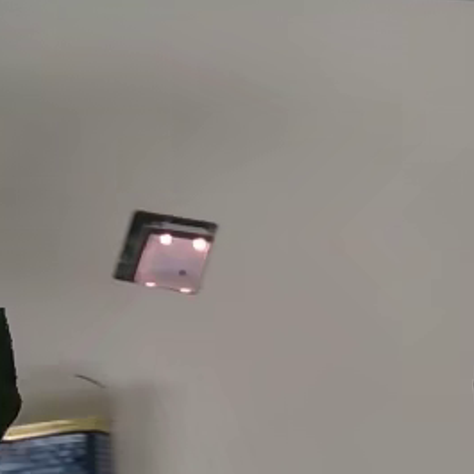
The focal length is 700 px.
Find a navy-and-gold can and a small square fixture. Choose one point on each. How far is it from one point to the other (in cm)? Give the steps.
Navy-and-gold can: pixel (47, 469), depth ≈ 38.6 cm
Small square fixture: pixel (167, 247), depth ≈ 47.1 cm
Gap in the image plane ≈ 14.2 cm
Depth gap = 47.1 − 38.6 = 8.5 cm
Distance = √(gap in the image plane² + depth gap²) = √(14.2² + 8.5²) = 16.5 cm
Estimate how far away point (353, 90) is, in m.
0.482
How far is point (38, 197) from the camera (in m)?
0.498
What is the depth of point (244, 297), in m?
0.453
